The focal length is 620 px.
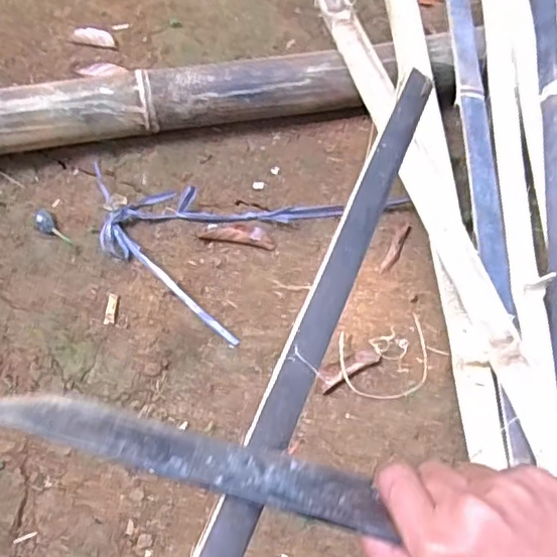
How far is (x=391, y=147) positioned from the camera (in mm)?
465

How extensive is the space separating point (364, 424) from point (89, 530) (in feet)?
1.033

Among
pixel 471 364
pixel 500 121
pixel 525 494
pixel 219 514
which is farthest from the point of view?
pixel 500 121

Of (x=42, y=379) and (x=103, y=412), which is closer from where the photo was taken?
(x=103, y=412)

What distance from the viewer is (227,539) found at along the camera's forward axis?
31.7cm

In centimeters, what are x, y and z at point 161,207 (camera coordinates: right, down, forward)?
(-15.5, -9.3, 82.3)

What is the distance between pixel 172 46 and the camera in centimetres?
94.8

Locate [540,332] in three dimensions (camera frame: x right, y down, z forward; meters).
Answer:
(0.290, 0.060, 0.695)

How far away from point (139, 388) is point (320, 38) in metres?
0.596

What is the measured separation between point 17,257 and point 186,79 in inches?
12.33

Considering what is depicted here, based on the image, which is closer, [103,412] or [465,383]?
[103,412]

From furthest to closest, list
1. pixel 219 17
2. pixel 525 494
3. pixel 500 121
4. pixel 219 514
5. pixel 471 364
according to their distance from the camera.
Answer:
pixel 219 17 > pixel 500 121 > pixel 471 364 > pixel 219 514 > pixel 525 494

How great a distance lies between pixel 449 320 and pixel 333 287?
1.134 feet

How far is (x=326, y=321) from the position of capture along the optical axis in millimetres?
390

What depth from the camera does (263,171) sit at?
2.780 ft

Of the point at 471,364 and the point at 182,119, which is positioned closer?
the point at 471,364

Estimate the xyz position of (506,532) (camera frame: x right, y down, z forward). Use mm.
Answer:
(96, 108, 263)

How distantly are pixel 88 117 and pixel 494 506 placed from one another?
2.251 feet

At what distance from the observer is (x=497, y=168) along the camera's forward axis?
787 millimetres

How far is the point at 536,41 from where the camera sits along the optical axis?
0.832 m

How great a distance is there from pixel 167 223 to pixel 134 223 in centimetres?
4.2

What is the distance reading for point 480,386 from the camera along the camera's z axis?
674 mm

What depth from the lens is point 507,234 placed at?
0.754 metres
